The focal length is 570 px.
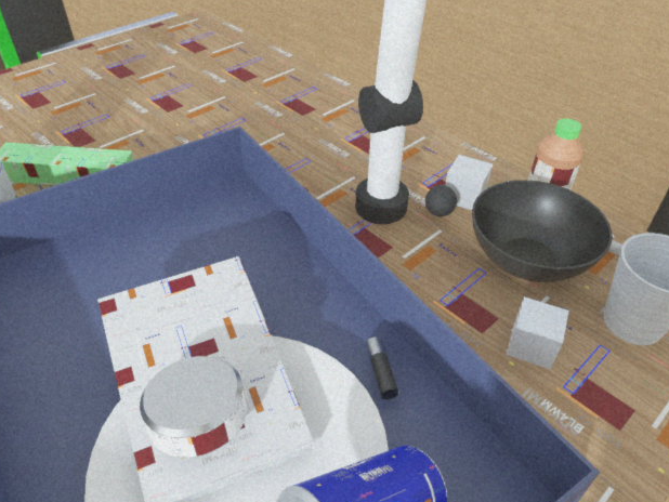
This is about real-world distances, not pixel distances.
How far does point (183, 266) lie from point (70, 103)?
47.8 centimetres

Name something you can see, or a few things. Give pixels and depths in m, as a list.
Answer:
- ball (441, 200): 0.748 m
- block (468, 180): 0.762 m
- can (194, 406): 0.463 m
- cup (640, 300): 0.577 m

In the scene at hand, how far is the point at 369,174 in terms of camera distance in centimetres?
73.9

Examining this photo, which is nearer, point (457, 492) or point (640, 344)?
point (457, 492)

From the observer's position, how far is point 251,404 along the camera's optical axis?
1.704ft

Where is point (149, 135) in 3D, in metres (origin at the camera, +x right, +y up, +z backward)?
(-0.295, 0.184, -0.913)

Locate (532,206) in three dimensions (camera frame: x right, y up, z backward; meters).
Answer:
(0.259, 0.059, -0.749)

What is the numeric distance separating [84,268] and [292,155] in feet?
1.137

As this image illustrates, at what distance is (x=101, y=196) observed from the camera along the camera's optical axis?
0.734m

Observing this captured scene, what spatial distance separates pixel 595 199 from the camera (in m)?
2.307

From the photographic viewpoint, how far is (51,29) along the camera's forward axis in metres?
2.536

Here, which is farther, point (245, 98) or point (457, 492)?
point (245, 98)

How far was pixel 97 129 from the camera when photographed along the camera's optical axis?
92.5 cm

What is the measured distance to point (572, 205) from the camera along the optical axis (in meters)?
0.726

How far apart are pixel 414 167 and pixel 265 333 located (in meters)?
0.411

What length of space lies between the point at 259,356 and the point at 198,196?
32.9 cm

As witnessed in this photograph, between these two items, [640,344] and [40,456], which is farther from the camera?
[640,344]

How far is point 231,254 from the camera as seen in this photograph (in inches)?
28.12
